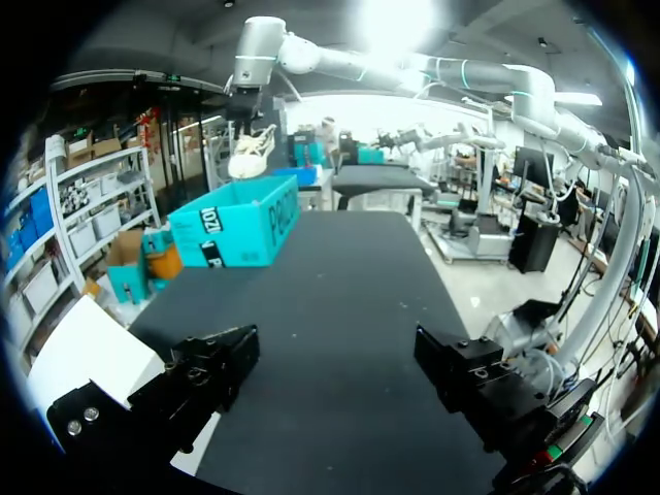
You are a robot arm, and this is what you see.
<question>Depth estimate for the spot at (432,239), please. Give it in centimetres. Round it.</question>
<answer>~219cm</answer>
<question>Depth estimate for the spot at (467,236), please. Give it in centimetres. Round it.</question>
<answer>~205cm</answer>
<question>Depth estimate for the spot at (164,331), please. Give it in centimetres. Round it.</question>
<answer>~31cm</answer>
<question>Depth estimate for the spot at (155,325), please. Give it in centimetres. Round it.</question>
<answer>~32cm</answer>
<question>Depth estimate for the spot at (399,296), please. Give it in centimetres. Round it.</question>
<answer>~40cm</answer>
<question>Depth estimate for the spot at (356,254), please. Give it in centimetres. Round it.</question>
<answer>~55cm</answer>
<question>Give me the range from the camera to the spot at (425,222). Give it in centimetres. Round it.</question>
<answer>~261cm</answer>
